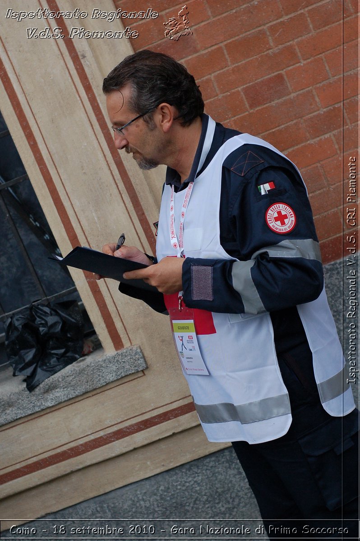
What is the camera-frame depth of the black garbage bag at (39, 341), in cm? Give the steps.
Edge pixels: (34, 302), (34, 390)
Physical size parallel to the image plane ≈ 26.0 cm
Size in pixels = 390 - 302 = 88 px
Focal length ≈ 1510 px
Depth = focal length * physical size / size in pixels = 1510 * 26.0 / 88 = 446.1 cm
